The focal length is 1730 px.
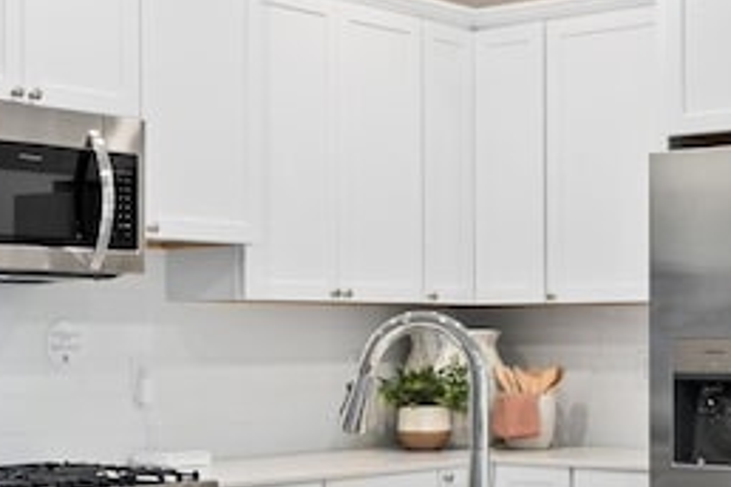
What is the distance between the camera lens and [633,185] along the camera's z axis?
5.43m

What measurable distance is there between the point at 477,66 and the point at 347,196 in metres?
0.78

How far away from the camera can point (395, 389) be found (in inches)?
225

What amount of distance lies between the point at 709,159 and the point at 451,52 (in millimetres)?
1302

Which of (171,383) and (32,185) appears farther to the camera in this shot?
(171,383)

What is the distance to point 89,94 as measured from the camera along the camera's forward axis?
4422 mm

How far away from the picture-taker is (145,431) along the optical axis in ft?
16.8

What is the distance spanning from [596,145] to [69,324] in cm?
178

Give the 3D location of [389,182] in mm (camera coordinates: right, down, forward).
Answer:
(77, -192, 5514)

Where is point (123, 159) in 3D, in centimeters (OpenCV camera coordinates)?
(-61, -21, 445)

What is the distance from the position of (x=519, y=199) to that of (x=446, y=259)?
31 centimetres

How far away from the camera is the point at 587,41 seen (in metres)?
5.58

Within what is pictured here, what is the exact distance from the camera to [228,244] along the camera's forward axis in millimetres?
4970

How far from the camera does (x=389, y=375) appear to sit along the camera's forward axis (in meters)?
5.90

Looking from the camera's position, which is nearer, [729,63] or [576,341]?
[729,63]

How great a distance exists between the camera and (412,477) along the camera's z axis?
203 inches

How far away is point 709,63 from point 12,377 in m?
2.14

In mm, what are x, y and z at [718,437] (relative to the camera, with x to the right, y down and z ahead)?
(969, 532, 4714)

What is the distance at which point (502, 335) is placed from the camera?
20.4 ft

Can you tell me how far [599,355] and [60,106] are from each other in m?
2.33
